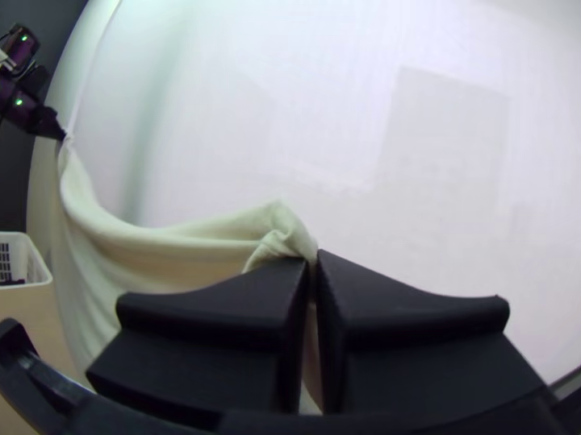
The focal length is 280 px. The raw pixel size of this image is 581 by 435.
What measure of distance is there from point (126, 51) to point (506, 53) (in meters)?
1.087

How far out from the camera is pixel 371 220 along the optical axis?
47.2 cm

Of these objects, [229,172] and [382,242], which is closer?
[382,242]

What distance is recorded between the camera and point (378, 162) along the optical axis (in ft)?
1.516

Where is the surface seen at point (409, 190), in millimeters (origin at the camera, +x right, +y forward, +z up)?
(204, 446, 44)

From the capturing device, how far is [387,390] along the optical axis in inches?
1.25

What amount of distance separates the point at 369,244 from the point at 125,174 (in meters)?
0.669

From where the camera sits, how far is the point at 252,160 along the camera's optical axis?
54.5 cm

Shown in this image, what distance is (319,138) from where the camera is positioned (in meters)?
0.496

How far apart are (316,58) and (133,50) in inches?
25.60

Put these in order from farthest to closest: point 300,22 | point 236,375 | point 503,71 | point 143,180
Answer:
point 143,180
point 300,22
point 503,71
point 236,375

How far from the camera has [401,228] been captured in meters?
0.455

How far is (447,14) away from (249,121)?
0.483 metres

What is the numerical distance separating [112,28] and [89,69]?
0.191m

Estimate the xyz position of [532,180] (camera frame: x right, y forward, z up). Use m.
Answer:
(0.438, 0.357, 0.053)

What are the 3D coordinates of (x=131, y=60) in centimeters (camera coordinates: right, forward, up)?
(-53.0, 68.3, 48.2)

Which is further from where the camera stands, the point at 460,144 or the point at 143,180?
the point at 143,180

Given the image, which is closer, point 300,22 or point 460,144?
point 460,144

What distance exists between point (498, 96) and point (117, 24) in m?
1.261

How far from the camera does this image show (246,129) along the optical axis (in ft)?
1.795

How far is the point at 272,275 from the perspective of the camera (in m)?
0.074

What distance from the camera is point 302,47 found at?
49.7 centimetres

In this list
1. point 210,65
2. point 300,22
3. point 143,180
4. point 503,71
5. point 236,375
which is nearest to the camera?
point 236,375
